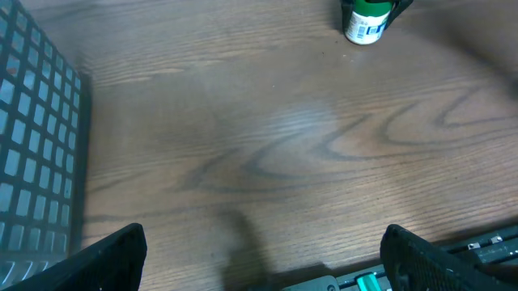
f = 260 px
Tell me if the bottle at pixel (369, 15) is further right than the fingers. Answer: Yep.
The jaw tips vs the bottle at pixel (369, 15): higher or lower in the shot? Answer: Lower.
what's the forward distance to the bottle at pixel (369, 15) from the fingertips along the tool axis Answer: 398 millimeters.
